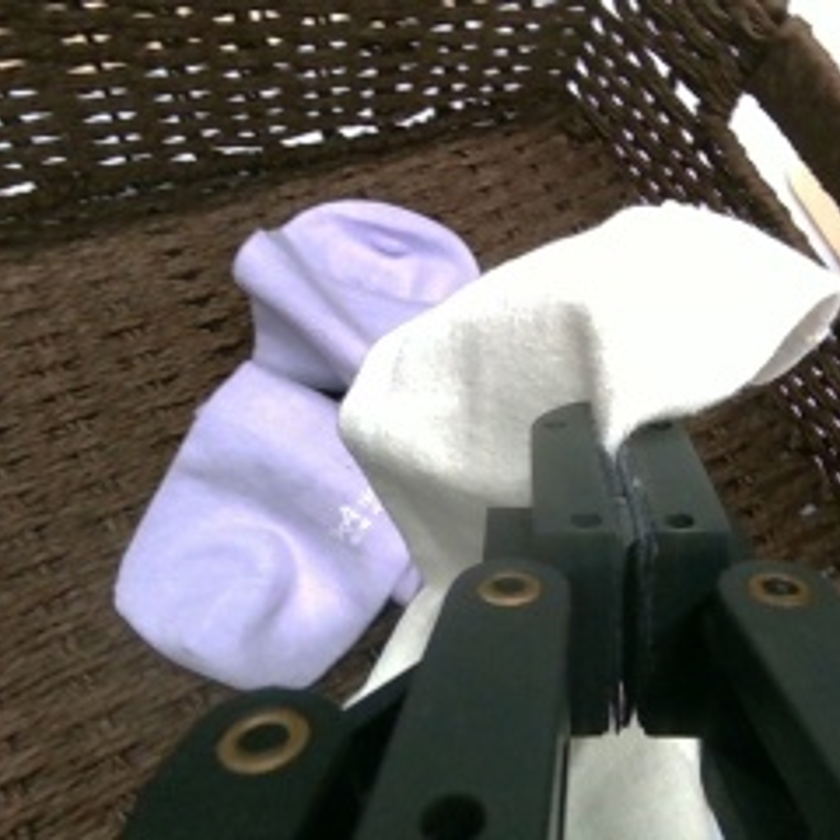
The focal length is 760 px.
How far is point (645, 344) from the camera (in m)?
0.11
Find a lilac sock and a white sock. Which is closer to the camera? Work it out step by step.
Lilac sock: at (260, 526), depth: about 24.5 cm
White sock: at (575, 351), depth: about 11.0 cm
Compare the depths: 11.0 < 24.5
Closer: white sock
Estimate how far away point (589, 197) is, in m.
0.34
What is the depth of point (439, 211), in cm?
31.8
